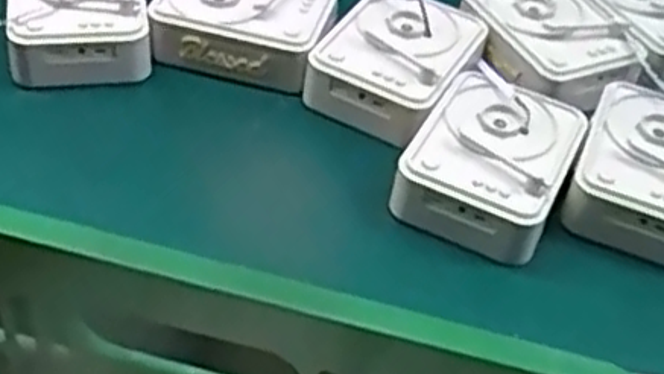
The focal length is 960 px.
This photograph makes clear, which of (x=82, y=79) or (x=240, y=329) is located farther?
(x=82, y=79)

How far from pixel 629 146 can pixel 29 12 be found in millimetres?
425

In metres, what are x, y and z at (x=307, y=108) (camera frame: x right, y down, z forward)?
(-0.017, -0.056, 0.694)

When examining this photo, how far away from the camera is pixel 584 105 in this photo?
671mm

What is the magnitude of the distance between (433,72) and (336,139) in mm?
84

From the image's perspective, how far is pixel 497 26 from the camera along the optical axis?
725mm

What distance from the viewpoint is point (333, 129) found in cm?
68.6

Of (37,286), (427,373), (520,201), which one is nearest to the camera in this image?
(427,373)

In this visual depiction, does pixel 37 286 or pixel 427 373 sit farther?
pixel 37 286

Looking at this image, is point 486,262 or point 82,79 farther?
point 82,79

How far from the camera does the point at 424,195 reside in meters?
0.598

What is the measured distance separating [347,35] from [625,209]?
23.0 centimetres

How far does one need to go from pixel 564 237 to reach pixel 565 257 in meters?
0.015

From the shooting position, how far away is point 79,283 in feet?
1.727

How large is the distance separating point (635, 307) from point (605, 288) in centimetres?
2.2

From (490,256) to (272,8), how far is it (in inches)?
9.90

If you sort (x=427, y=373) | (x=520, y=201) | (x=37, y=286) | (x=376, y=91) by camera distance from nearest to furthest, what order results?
(x=427, y=373), (x=37, y=286), (x=520, y=201), (x=376, y=91)

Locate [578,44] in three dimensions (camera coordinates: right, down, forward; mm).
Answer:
(183, -106, 718)

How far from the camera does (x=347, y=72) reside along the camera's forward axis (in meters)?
0.670

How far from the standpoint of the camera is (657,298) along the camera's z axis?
0.610 metres

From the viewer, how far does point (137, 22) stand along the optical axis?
688mm

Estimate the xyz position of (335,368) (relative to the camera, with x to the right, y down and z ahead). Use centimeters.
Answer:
(0.2, 9.4, 49.9)

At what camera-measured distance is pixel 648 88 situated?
0.674 metres
